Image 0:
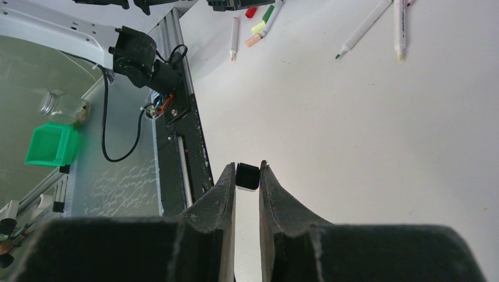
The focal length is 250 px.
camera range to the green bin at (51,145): 0.810 metres
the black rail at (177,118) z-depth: 0.527 metres
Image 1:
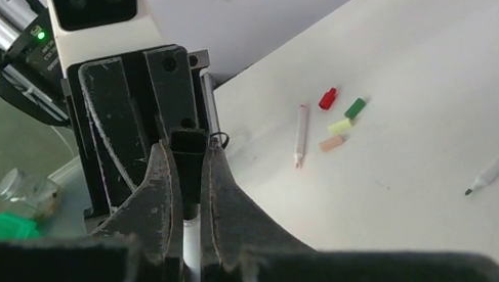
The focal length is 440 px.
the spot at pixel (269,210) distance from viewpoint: 0.602 metres
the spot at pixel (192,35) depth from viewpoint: 0.854 metres
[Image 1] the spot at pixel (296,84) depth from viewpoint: 0.729 metres
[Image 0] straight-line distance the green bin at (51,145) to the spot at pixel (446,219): 1.009 metres
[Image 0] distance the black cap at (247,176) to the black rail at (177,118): 0.420 metres
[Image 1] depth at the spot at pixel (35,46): 0.261 metres
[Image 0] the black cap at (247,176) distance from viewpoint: 0.141 metres
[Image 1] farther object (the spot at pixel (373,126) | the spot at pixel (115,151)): The spot at pixel (373,126)
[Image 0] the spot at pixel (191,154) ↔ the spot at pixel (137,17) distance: 0.517 metres
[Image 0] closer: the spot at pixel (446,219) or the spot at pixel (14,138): The spot at pixel (446,219)
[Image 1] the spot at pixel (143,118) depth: 0.205 metres
